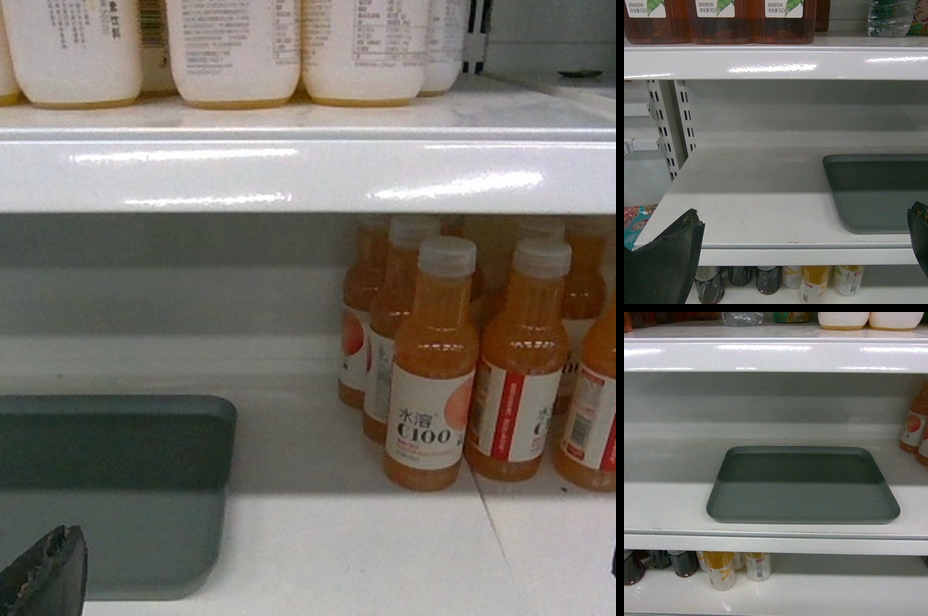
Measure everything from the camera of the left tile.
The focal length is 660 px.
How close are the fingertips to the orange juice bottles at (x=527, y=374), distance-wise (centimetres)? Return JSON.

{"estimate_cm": 42.2}

